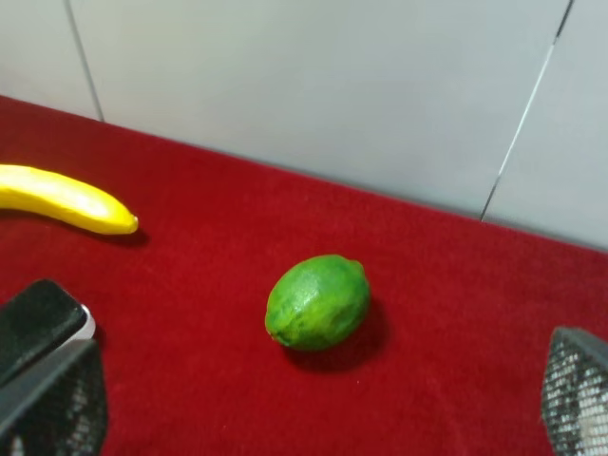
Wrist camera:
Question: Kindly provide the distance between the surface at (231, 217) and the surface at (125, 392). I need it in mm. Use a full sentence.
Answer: The straight-line distance between the surface at (231, 217) and the surface at (125, 392) is 182 millimeters.

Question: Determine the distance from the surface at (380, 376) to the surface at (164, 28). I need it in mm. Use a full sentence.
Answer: Going straight from the surface at (380, 376) to the surface at (164, 28) covers 345 millimeters.

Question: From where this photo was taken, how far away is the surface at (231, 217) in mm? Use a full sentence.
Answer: The surface at (231, 217) lies at roughly 535 millimeters from the camera.

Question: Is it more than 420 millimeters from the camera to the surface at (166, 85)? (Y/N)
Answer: Y.

